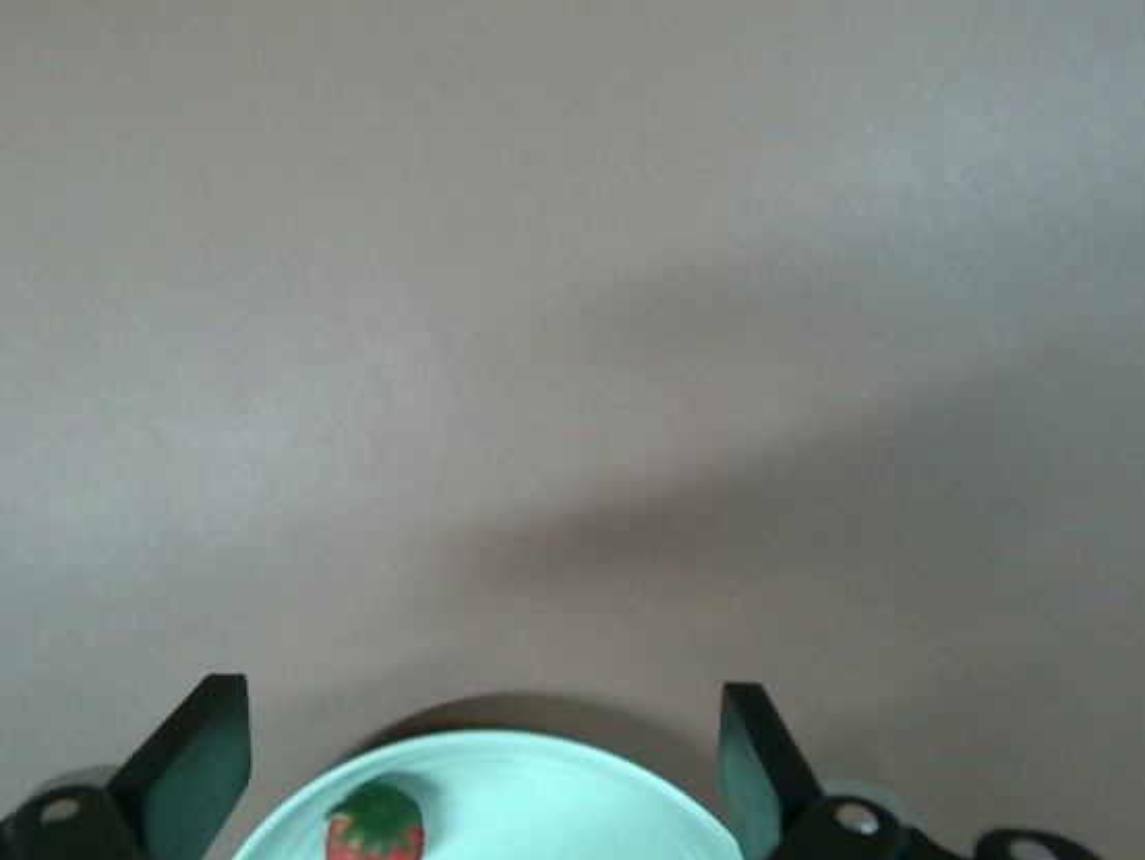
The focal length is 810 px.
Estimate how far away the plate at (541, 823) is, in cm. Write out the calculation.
Physical size ≈ 13.9 cm
Edge pixels: (266, 820), (717, 820)
Size in pixels = 717 - 266 = 451 px
Depth = focal length · physical size / size in pixels = 810 · 13.9 / 451 = 25.0 cm
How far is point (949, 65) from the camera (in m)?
0.254
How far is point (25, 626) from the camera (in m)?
0.271
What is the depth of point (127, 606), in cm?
27.0
